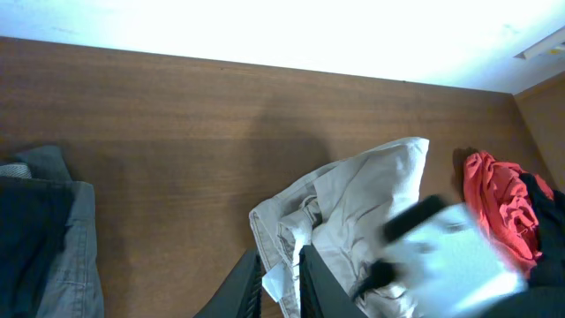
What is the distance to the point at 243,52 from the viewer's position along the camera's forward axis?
1.602ft

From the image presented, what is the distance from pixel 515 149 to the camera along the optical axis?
0.752 meters

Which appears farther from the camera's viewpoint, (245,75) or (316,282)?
(245,75)

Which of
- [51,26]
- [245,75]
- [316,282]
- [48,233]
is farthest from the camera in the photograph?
[245,75]

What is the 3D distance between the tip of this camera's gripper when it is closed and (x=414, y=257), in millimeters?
93

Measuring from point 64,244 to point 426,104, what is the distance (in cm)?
71.1

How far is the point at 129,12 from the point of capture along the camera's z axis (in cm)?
37.8

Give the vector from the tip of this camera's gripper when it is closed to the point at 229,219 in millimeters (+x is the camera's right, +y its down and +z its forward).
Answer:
(-75, 50, 306)

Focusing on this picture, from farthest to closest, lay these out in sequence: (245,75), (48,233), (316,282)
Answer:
(245,75) → (48,233) → (316,282)

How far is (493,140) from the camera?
730mm

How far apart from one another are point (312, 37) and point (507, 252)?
558mm

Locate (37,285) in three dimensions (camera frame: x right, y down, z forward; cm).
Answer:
(-20.8, 10.7, 24.0)

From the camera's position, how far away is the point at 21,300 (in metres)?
0.228

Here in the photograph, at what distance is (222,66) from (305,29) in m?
0.151

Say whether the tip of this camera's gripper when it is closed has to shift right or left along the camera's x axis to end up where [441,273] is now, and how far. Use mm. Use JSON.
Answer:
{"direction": "right", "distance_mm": 82}

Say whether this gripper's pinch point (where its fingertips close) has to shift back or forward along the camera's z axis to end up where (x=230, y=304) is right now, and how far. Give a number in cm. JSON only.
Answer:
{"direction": "back", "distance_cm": 3.6}

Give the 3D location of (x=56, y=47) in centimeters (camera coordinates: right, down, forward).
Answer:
(-31.7, -15.7, 39.5)

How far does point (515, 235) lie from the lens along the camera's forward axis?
0.554m

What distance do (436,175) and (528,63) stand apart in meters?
0.395

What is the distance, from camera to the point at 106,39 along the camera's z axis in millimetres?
410

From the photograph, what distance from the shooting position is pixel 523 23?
544 millimetres

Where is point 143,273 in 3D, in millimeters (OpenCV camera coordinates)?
(-167, 136, 339)

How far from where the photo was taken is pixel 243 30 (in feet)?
1.449

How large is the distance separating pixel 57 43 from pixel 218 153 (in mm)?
269

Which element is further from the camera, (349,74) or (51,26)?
(349,74)

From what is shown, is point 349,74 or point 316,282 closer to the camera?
point 316,282

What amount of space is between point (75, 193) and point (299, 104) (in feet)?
1.184
